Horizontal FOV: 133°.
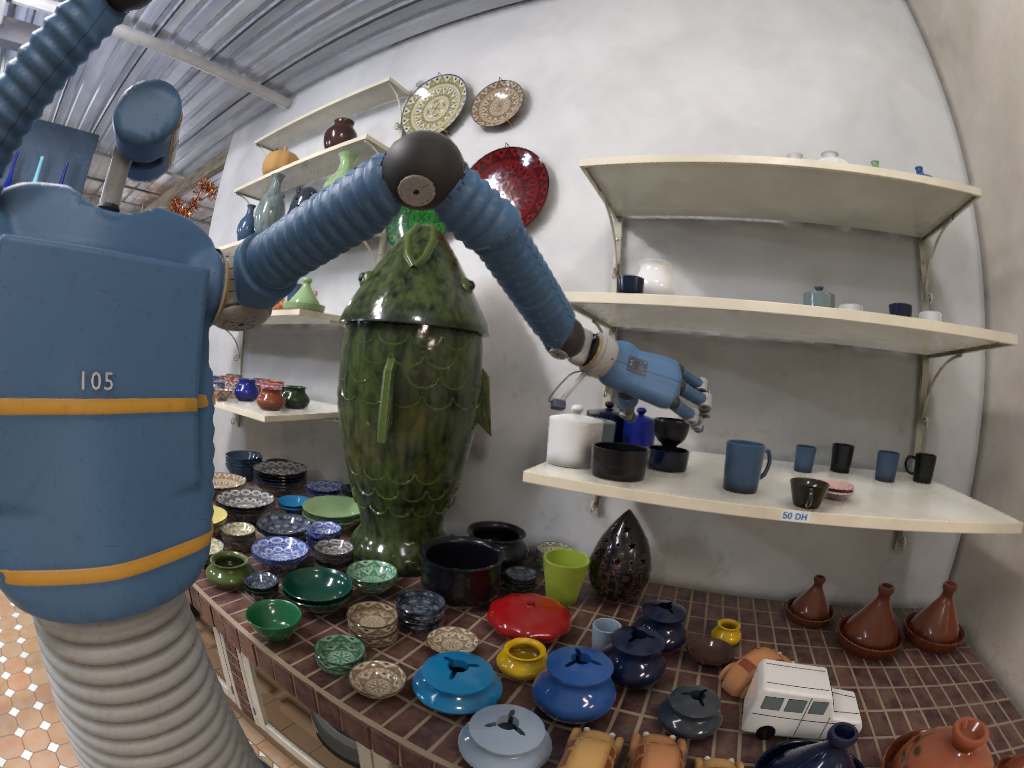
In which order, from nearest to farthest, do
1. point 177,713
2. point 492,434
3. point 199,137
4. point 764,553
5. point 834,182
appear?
point 177,713 < point 834,182 < point 764,553 < point 492,434 < point 199,137

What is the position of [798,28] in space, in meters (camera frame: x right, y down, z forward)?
(1.170, -1.452, 1.106)

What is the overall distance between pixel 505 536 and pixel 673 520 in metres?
0.624

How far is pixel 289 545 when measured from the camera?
1305 millimetres

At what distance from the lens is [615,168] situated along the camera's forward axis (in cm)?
108.8

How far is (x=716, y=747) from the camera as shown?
1.948 feet

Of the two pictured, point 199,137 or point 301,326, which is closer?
point 301,326

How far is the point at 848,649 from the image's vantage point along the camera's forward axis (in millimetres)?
821

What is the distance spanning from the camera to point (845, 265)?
1128mm

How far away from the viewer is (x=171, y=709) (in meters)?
0.429

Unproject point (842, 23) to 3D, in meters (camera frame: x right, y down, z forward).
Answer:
(1.372, -1.496, 1.009)

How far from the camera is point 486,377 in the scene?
1.516 meters

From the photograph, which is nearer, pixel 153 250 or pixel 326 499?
pixel 153 250

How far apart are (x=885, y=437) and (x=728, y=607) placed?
0.763 metres

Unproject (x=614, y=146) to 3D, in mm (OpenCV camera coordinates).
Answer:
(389, -900, 1475)

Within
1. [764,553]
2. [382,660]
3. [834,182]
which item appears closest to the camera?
[382,660]

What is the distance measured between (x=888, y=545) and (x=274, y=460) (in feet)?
9.431

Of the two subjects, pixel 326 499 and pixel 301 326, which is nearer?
pixel 326 499

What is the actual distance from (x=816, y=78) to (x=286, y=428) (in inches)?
119.86

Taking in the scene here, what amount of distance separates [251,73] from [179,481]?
2984 millimetres

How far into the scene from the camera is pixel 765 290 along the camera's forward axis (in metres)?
1.257

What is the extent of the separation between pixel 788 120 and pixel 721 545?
1.537 metres

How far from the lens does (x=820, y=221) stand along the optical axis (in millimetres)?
1125
